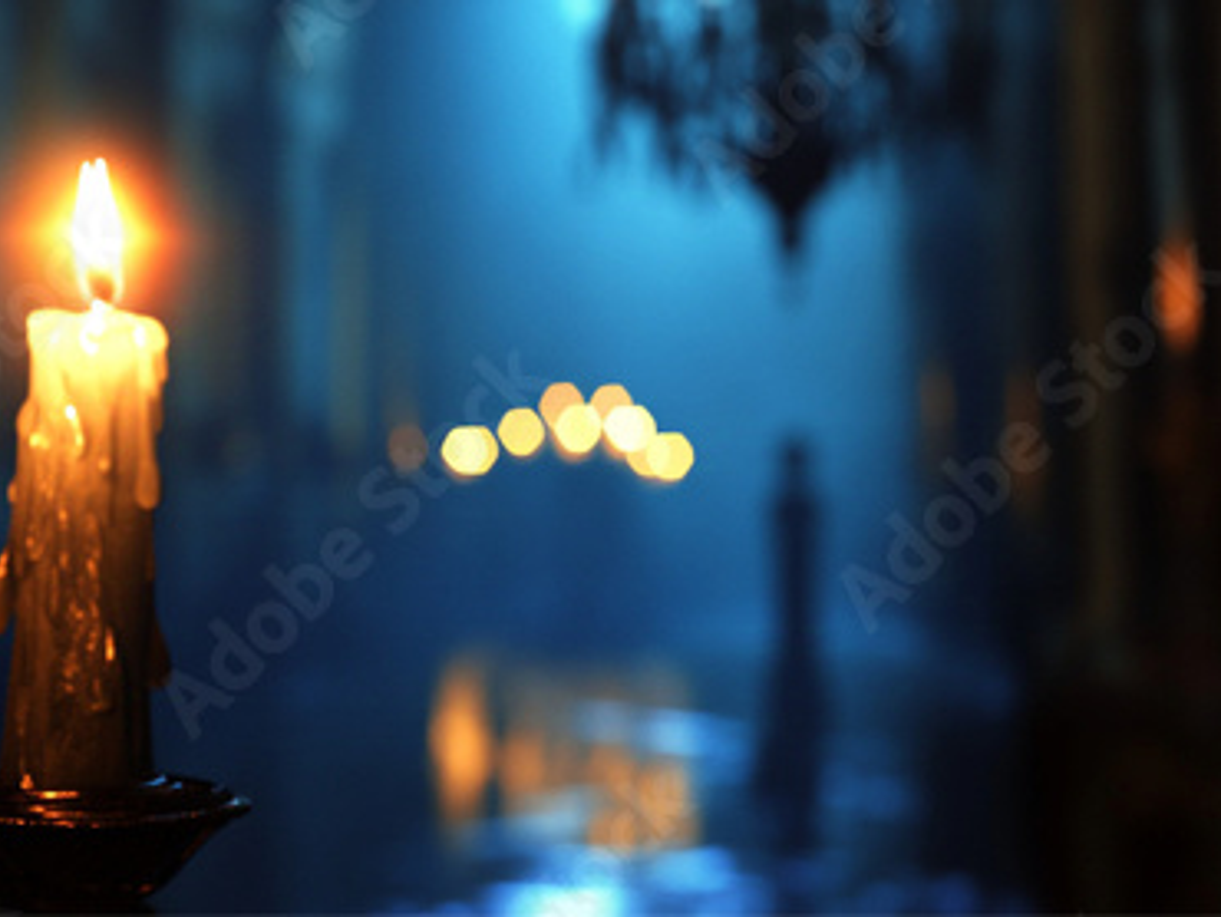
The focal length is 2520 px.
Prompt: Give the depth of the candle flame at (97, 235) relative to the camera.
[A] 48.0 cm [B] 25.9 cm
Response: A

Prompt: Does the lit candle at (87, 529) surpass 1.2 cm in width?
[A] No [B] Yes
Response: B

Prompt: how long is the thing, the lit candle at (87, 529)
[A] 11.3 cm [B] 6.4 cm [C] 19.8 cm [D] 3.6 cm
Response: A

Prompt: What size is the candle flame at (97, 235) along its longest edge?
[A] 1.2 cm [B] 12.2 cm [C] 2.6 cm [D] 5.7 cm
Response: C

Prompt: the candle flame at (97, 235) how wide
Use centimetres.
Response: 1.0 cm

